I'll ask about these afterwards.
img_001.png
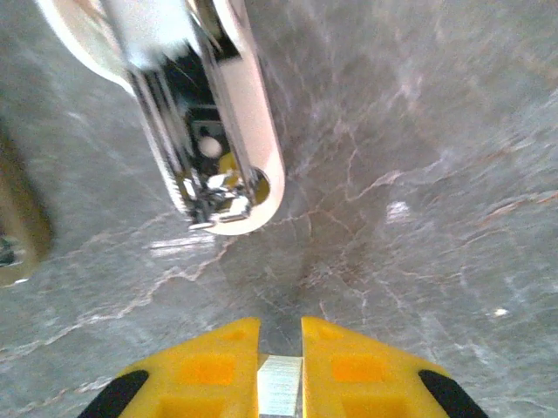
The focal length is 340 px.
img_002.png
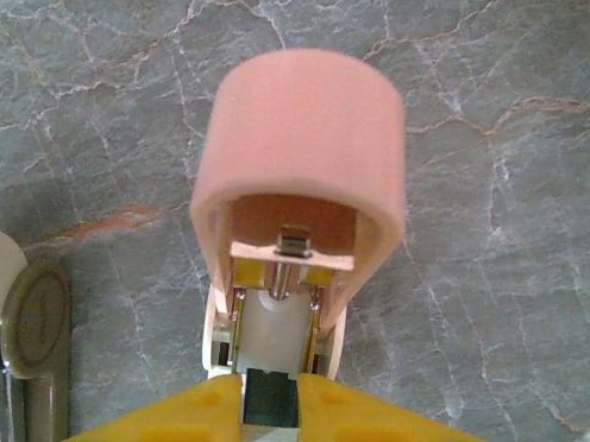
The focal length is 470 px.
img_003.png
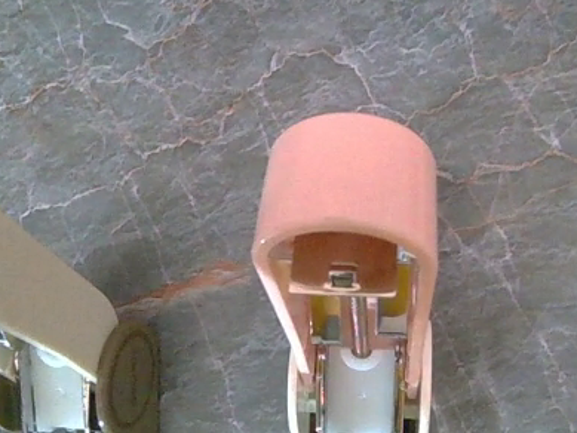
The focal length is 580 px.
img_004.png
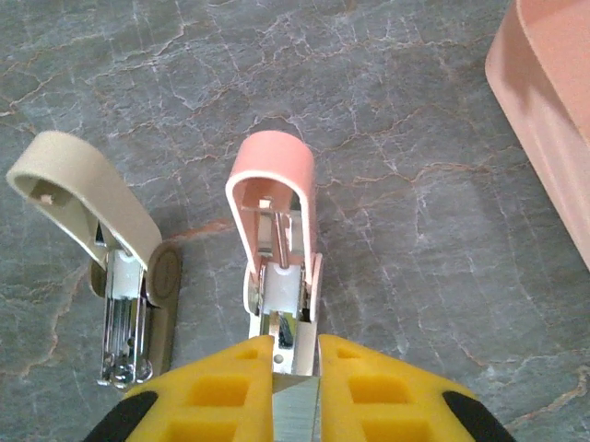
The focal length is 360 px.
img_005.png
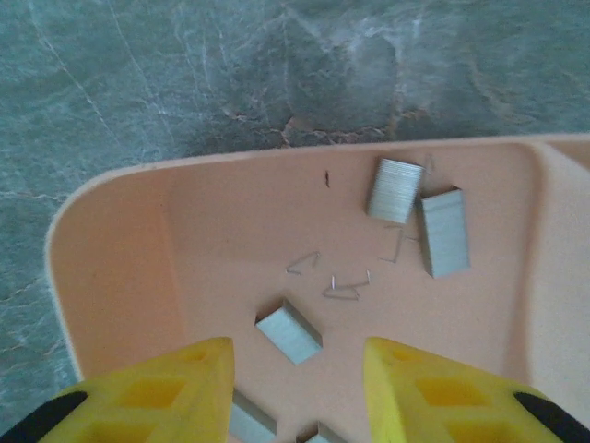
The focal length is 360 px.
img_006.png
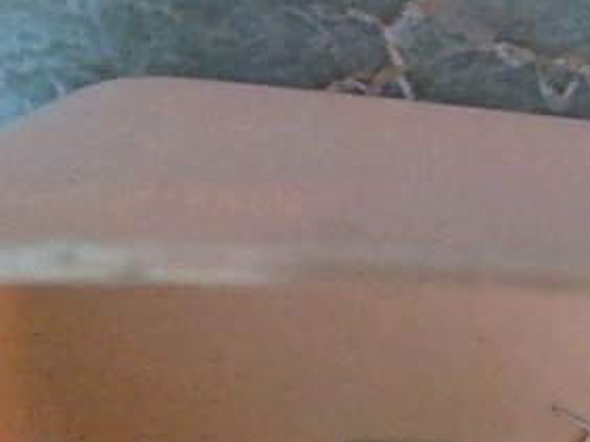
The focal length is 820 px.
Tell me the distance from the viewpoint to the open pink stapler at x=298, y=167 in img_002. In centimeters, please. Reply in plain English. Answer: Estimated at 4.1 centimeters.
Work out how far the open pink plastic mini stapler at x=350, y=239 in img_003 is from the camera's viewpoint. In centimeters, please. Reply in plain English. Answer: It's roughly 6.7 centimeters from the lens.
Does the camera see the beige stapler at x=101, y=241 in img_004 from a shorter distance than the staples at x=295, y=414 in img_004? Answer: No
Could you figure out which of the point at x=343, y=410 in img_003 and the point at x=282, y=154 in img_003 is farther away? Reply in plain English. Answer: I think the point at x=343, y=410 in img_003.
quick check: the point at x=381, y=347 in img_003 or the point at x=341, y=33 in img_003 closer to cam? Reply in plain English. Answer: Closer: the point at x=381, y=347 in img_003
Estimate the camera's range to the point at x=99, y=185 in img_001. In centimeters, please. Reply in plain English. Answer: It's roughly 8.9 centimeters from the lens.
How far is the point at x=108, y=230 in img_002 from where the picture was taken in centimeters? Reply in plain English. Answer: It's 11.1 centimeters away.
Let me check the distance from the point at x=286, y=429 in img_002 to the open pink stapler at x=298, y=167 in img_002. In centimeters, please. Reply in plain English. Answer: About 7.2 centimeters.
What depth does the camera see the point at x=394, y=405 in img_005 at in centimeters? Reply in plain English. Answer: Close to 6.6 centimeters.
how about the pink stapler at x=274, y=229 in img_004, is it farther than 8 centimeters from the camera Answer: Yes
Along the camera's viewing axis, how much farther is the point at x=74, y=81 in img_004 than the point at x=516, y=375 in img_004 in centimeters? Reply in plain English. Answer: About 3.3 centimeters further away.
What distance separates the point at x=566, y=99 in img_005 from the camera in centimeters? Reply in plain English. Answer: Depth: 10.4 centimeters.
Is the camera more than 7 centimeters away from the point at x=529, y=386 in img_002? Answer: Yes
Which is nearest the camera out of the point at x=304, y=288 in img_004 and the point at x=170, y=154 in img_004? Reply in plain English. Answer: the point at x=304, y=288 in img_004
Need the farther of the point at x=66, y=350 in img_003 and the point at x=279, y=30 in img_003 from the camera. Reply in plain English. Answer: Probably the point at x=279, y=30 in img_003.
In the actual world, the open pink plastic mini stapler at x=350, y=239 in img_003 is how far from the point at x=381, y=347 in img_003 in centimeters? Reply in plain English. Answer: I get 4.6 centimeters.
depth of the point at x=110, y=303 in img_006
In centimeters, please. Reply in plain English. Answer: 7.4 centimeters from the camera.
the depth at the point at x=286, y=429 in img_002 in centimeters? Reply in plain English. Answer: It's 9.5 centimeters away.
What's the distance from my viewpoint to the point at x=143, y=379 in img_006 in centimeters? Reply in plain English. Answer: Maybe 7.8 centimeters.
